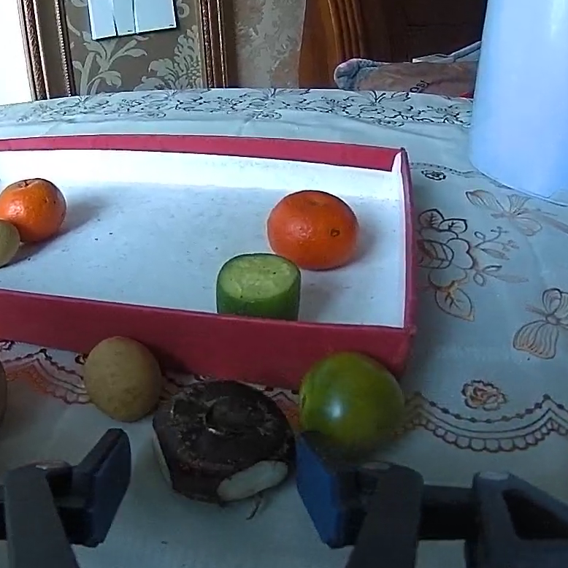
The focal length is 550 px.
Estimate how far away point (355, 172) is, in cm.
32.9
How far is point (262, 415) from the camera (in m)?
0.147
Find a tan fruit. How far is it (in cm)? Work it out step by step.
Position in the image: (120, 374)
Endpoints: (85, 365), (161, 393)
Span in pixels = √((161 − 85)² + (393 − 365)²) = 81 px
True span ≈ 2.9 cm
Distance from the camera = focal length × true span ÷ span in pixels = 550 × 2.9 ÷ 81 = 19.7 cm
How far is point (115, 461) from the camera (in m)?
0.115
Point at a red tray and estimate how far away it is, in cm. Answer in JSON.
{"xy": [160, 209], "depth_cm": 33.7}
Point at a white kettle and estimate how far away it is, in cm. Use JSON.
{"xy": [566, 111], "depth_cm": 30.6}
